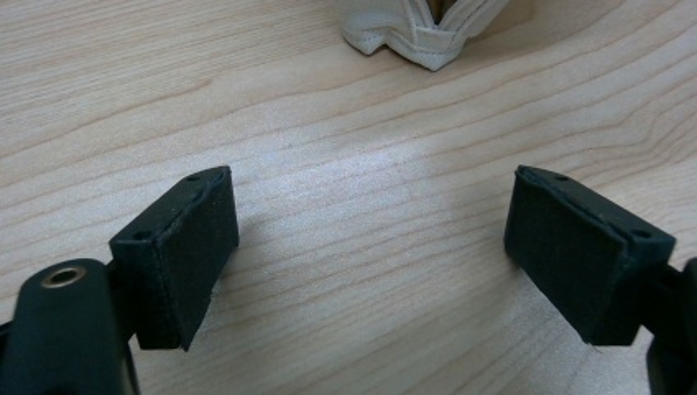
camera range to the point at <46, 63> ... 12.9 cm
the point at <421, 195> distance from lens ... 11.0 cm
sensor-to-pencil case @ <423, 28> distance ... 11.5 cm
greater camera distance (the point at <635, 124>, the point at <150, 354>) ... the point at <635, 124>
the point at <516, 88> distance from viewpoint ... 12.7 cm
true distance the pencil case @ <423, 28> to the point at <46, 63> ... 13.5 cm
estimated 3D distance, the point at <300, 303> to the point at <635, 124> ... 12.6 cm
